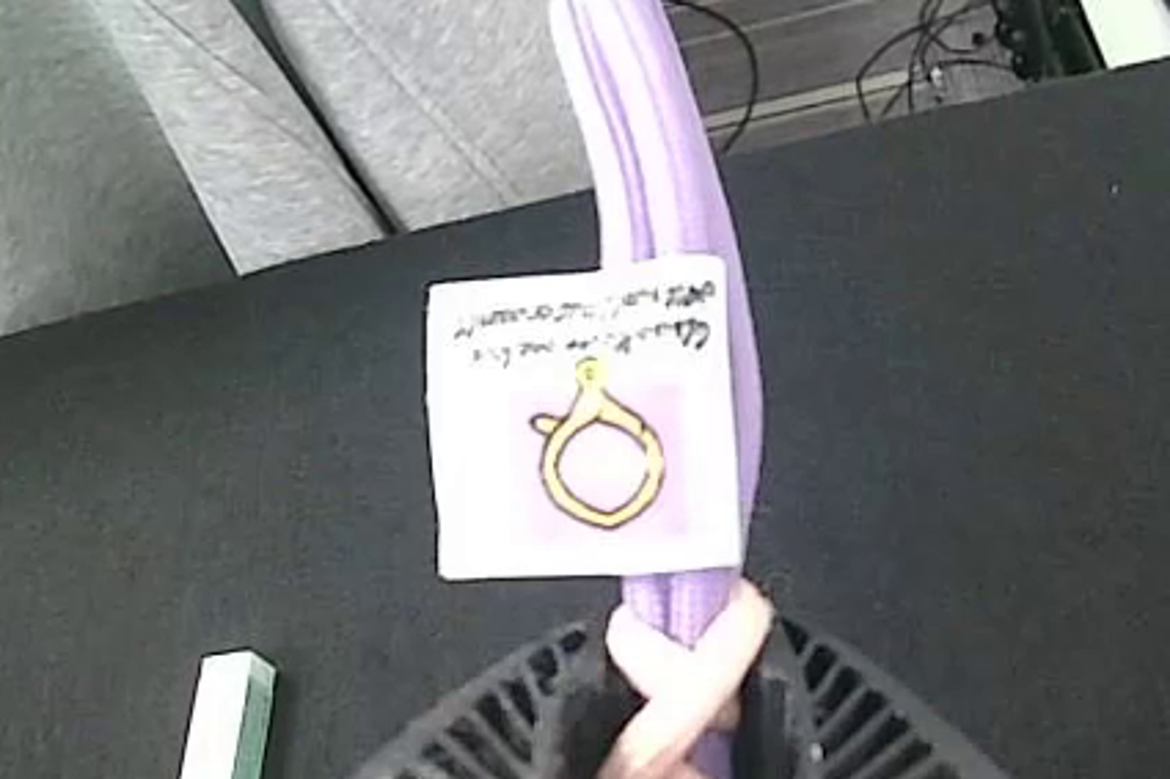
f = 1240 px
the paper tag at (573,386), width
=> 30 millimetres
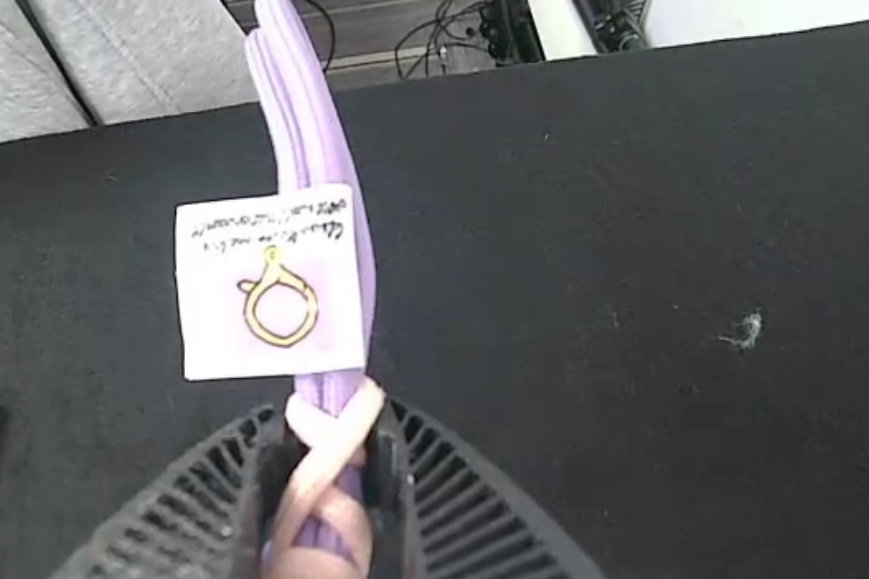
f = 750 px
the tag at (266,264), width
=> 32 millimetres
